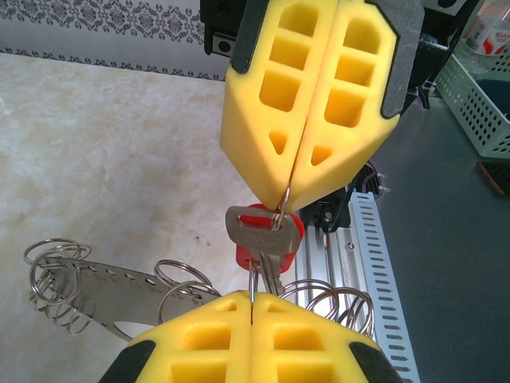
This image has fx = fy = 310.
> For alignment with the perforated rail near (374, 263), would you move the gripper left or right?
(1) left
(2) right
2
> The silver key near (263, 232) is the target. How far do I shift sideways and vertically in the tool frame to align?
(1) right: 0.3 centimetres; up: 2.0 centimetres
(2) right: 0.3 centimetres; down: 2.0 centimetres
1
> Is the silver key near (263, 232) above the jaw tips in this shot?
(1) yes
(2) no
1
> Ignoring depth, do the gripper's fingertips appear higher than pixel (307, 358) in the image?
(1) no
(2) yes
2
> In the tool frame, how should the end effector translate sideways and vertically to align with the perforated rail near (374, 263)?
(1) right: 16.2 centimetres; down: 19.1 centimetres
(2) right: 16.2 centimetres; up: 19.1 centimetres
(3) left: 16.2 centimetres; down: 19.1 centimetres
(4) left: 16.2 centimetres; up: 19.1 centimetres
1
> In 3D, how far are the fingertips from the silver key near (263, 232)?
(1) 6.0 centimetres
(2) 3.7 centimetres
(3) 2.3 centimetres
3
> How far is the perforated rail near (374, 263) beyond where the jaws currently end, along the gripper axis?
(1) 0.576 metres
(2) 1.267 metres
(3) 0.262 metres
3
